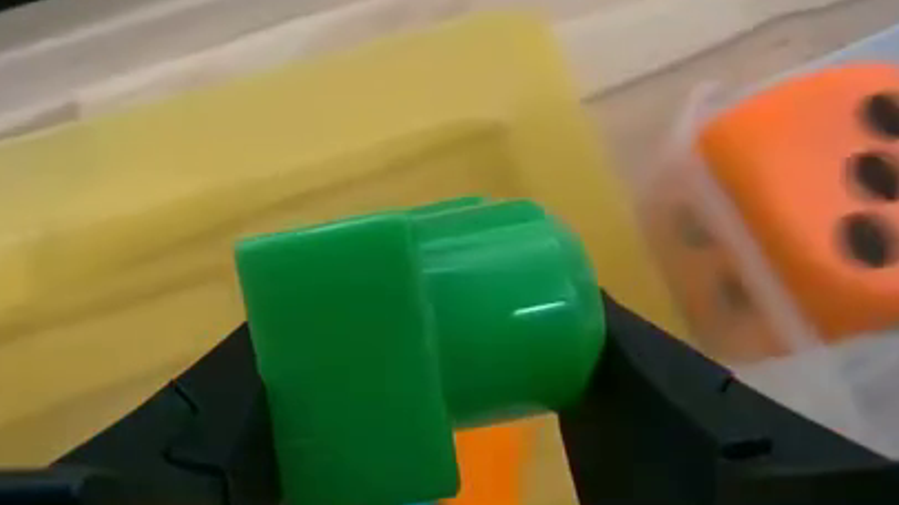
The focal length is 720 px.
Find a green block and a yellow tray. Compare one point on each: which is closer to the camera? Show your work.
Green block: pixel (426, 320), depth ≈ 7.6 cm
Yellow tray: pixel (32, 251), depth ≈ 29.9 cm
Compare the depths: 7.6 < 29.9
Answer: green block
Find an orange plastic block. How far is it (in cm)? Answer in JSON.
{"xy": [860, 167], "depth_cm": 21.7}
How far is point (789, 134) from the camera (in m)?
0.222
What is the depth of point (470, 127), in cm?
31.5
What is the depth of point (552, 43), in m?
0.328
